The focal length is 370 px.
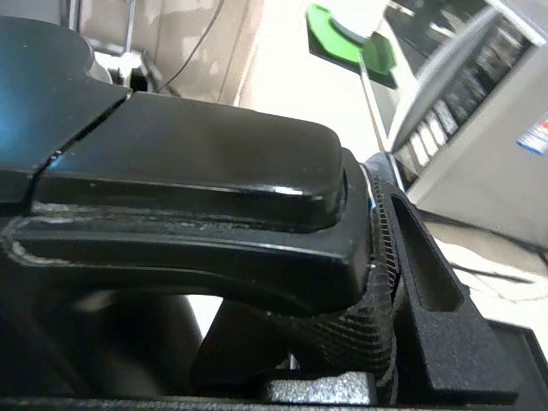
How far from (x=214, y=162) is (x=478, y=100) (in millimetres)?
472

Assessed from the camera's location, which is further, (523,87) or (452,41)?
(452,41)

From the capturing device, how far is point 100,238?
0.183ft

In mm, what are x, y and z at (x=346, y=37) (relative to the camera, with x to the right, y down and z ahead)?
(193, -445, 971)

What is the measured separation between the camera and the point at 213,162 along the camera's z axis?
6.3cm

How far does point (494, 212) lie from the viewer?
55.4 centimetres

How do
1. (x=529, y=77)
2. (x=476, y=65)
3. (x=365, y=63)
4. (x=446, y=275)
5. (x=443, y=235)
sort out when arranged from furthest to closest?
(x=365, y=63) > (x=443, y=235) > (x=476, y=65) > (x=529, y=77) > (x=446, y=275)

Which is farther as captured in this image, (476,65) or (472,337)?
(476,65)

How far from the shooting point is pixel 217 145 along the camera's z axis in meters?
0.068

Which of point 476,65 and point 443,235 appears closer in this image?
point 476,65

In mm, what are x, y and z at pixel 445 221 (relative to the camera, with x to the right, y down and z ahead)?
(281, 28, 581)

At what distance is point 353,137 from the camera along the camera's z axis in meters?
0.677

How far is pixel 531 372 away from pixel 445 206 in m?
0.244

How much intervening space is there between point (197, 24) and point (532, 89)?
57.81 inches

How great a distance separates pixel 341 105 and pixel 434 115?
0.259 m

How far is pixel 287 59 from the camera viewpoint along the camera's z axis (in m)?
0.805

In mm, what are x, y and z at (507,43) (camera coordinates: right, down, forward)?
(272, -190, 407)

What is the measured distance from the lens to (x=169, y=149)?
0.065m

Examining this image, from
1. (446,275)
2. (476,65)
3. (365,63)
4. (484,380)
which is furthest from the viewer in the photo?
(365,63)

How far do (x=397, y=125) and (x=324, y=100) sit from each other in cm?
19.7

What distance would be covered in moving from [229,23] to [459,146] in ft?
4.307

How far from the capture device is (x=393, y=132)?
1.974 ft

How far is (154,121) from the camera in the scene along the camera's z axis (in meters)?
0.072
